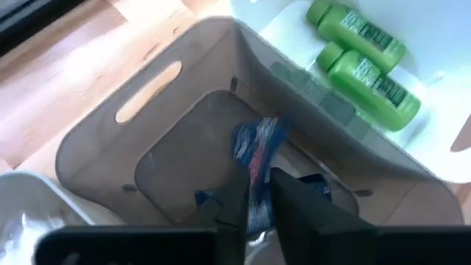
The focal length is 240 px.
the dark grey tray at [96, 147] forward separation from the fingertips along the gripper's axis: 4 cm.
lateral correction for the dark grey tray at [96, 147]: 10 cm to the left.
